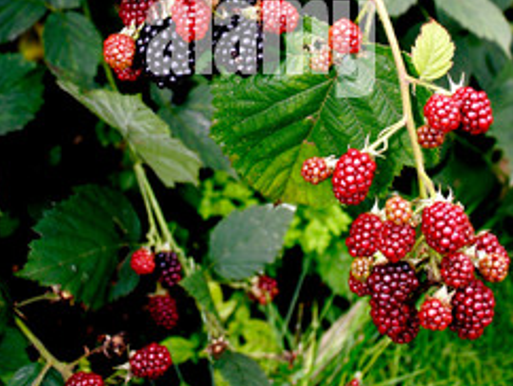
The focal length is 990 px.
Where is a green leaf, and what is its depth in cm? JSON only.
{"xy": [308, 124], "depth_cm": 33.2}
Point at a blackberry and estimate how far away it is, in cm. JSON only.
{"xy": [164, 54], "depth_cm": 31.1}
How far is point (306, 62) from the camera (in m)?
0.33
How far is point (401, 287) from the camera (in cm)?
30.1
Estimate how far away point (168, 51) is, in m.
0.31
